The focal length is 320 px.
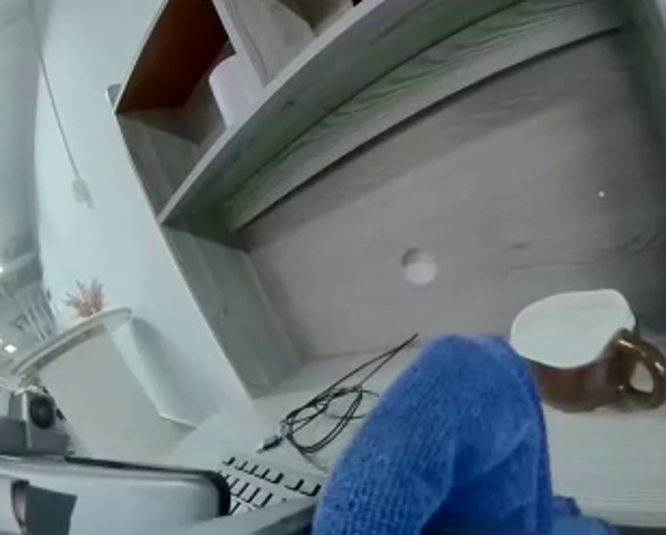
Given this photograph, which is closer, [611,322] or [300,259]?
[611,322]

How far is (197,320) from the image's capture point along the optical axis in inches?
37.50

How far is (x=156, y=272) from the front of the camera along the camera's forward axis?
1.04 meters

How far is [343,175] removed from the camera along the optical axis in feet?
1.46

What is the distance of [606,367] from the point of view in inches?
6.49

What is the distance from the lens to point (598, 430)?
16.3 cm

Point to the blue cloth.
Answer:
(427, 458)

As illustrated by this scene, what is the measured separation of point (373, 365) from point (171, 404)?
5.147 ft

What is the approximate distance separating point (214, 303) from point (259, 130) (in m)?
0.30

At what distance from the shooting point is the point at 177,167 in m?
0.56

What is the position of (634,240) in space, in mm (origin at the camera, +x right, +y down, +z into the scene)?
(297, -43, 252)

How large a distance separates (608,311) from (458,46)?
282 millimetres

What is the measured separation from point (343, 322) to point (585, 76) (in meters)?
0.45

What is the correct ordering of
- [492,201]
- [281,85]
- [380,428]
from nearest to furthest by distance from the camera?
[380,428] < [281,85] < [492,201]

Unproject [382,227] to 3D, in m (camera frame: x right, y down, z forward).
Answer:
(0.066, -0.054, 0.437)

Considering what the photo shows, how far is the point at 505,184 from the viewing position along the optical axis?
326mm

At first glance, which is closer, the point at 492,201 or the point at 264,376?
the point at 492,201

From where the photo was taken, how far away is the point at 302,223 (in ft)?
1.70
